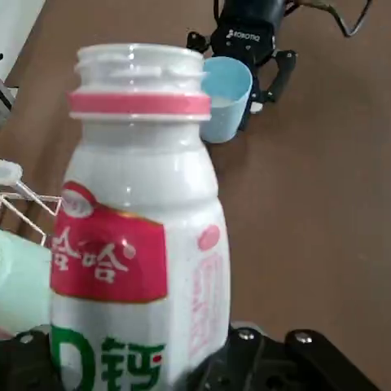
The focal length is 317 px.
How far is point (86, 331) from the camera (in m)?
0.084
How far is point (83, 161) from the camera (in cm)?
8.4
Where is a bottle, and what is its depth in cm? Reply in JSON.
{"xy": [141, 237], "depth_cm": 7.9}
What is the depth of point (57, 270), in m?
0.085
